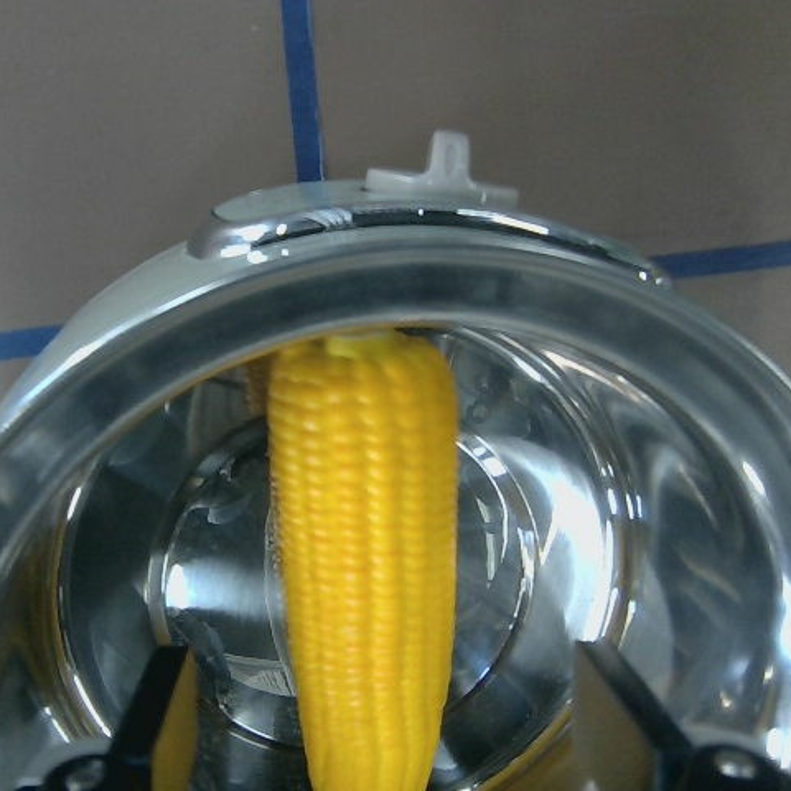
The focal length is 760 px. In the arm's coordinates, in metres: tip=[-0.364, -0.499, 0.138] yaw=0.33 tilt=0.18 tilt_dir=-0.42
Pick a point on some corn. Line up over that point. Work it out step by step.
Corn: pixel (360, 404)
Where the gripper would land: (347, 586)
Offset right in the image ≈ 0.002 m
Offset up in the image ≈ 0.050 m
Image right, in the arm's axes = (cos(yaw), sin(yaw)) = (cos(0.33), sin(0.33)) = (0.946, 0.324)
Image up, in the arm's axes = (-sin(yaw), cos(yaw)) = (-0.324, 0.946)
Move = offset right × image right + offset up × image up = 0.002 × (0.946, 0.324) + 0.050 × (-0.324, 0.946) = (-0.014, 0.048) m
Target = tip + move = (-0.364, -0.499) + (-0.014, 0.048) = (-0.378, -0.451) m
Length of the move = √((-0.014)² + 0.048²) = 0.050 m
Lined up already (within 0.02 m)? 0.050 ≥ 0.02, so no
